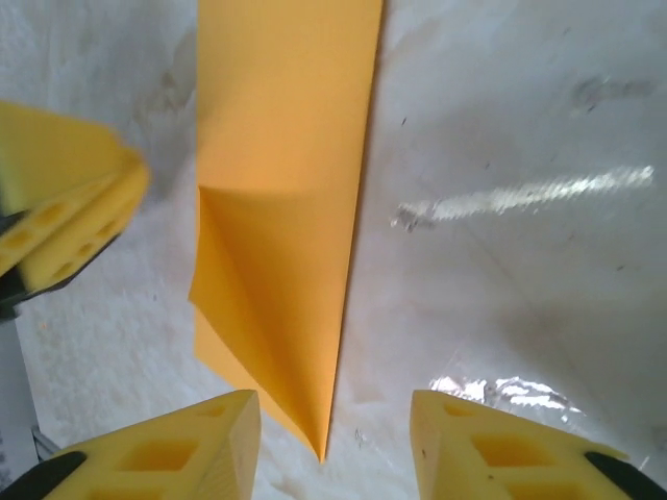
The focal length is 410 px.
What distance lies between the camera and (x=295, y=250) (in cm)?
15.1

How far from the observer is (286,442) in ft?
0.572

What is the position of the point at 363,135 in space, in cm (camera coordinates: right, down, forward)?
(0.9, -3.6, 12.4)

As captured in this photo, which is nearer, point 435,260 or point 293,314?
point 435,260

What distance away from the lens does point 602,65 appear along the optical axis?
8.3cm

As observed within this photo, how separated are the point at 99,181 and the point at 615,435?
0.492 feet

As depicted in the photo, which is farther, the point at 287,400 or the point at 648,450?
the point at 287,400

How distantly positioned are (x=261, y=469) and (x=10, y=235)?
14.4 centimetres

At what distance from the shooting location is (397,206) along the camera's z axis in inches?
4.73

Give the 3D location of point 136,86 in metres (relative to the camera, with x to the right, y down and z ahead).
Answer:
(-0.102, -0.087, 0.210)

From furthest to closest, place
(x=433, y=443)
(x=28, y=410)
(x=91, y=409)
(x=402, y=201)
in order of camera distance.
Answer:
(x=28, y=410), (x=91, y=409), (x=402, y=201), (x=433, y=443)

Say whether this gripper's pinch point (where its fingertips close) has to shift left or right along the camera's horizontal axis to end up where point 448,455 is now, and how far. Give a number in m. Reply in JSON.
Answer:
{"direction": "right", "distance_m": 0.018}

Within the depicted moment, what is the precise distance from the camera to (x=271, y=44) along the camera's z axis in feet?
0.468

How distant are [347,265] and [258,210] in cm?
4.7

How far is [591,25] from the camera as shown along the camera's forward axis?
0.083m

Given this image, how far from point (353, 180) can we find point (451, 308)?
0.049 meters

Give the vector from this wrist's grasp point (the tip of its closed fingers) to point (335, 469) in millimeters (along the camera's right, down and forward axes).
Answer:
(0, 47, 64)

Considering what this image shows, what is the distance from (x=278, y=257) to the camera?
6.21 inches

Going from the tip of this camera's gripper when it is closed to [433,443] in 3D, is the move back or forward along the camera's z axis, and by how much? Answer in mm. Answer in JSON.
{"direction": "back", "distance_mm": 19}

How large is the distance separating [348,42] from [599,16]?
6.5cm

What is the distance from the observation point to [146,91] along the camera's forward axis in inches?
8.03

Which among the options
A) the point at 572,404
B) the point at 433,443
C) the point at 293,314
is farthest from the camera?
the point at 293,314

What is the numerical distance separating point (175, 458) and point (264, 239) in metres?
0.100

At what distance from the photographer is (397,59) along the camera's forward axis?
0.368 feet

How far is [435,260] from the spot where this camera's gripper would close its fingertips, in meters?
0.048

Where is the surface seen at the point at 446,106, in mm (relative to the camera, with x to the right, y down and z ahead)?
(29, -38, 105)
